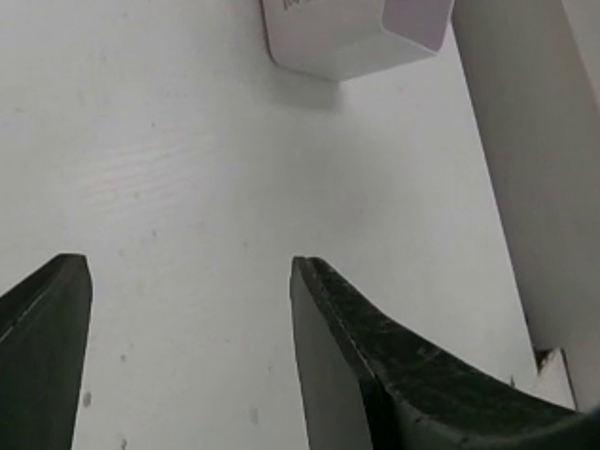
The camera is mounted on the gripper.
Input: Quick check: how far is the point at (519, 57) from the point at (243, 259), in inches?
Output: 20.4 inches
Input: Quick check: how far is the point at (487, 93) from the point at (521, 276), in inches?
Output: 8.1 inches
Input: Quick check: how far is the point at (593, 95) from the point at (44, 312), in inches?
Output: 29.5 inches
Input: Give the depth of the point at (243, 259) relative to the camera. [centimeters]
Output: 37.7 centimeters
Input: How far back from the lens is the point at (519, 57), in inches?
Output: 31.0 inches
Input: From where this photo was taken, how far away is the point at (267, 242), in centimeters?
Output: 39.9 centimeters
